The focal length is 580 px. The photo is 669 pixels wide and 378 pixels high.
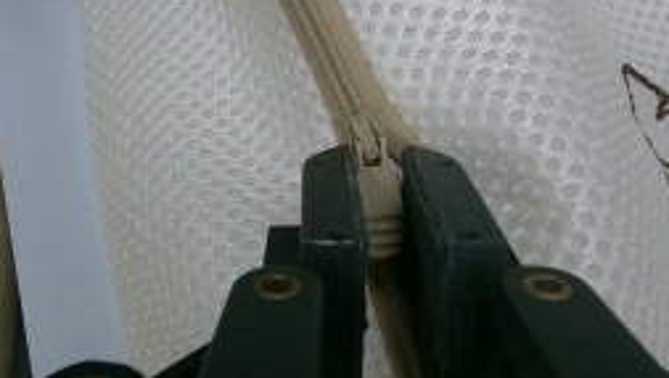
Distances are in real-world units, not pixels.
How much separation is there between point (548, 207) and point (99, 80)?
0.11 metres

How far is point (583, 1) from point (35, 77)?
0.15 meters

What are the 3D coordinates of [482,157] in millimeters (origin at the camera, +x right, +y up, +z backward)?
(25, 5, -98)

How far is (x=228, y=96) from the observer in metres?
0.12

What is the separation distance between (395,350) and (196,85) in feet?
0.23

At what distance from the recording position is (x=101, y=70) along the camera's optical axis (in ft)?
0.47

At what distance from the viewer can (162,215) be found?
117 millimetres

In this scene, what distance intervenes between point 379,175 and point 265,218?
1.08 inches

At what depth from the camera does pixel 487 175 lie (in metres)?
0.10

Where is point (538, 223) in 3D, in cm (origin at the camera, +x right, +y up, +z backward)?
(3.4, -0.6, -9.6)

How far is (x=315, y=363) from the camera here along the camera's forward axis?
0.06 metres

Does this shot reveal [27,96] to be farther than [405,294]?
Yes

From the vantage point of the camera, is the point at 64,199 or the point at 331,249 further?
the point at 64,199

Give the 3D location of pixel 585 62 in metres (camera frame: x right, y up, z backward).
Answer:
(0.049, 0.025, -0.112)

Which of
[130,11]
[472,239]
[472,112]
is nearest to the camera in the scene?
[472,239]

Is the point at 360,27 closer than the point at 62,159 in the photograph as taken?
Yes

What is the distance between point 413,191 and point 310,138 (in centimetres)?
2.8

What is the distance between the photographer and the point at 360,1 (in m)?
0.10

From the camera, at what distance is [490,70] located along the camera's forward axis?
97mm

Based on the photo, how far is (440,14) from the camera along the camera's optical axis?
0.324 feet

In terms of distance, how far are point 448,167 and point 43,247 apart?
104 mm

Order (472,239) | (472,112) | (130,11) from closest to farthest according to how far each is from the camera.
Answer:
(472,239)
(472,112)
(130,11)

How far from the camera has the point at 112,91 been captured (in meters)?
0.14
